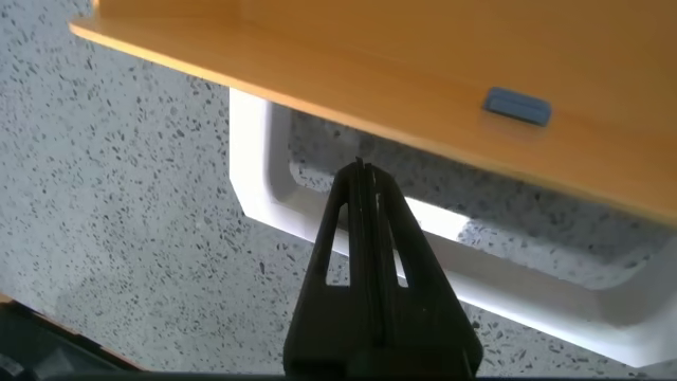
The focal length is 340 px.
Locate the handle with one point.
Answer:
(312, 229)

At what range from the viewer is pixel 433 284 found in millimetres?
84

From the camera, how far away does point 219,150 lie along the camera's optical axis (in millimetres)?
162

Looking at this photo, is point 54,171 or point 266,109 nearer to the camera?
point 266,109

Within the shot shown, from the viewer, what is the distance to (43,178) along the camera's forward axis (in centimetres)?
21.3

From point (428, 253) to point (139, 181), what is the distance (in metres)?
0.165

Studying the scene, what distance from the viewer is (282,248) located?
0.174 m

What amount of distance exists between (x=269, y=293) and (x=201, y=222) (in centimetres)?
5.4

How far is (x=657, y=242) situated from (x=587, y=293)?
0.030 meters

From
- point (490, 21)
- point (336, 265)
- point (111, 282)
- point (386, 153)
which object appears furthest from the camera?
point (111, 282)

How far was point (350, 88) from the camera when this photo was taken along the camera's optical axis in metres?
0.100

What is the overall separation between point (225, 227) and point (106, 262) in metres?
0.113

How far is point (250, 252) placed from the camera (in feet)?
0.601

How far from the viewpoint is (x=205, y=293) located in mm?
210

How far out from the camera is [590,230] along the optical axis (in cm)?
12.4

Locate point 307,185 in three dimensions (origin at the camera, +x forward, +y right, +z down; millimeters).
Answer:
(158, -13, -4)

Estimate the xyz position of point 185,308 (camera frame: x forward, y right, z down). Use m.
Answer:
(0.223, -0.098, 0.074)

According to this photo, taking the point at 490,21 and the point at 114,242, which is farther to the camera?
the point at 114,242
